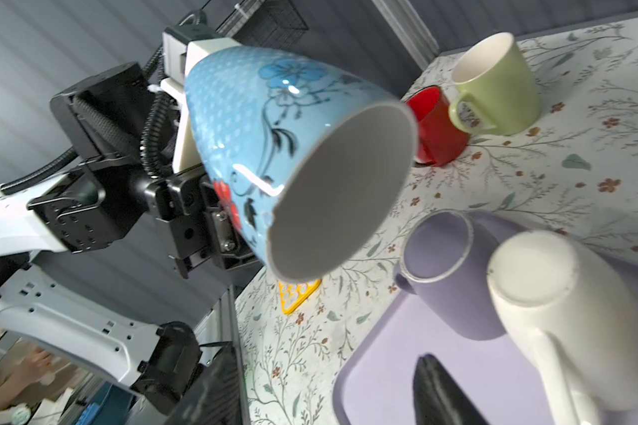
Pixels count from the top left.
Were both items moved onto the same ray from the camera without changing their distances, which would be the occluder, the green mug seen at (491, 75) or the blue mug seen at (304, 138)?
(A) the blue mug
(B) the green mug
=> A
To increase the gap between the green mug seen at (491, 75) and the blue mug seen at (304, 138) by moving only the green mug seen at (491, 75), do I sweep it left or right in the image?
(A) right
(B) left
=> A
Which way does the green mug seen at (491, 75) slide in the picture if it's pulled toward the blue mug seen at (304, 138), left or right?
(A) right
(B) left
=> B
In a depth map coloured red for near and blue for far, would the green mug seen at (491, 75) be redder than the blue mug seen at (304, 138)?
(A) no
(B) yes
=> A
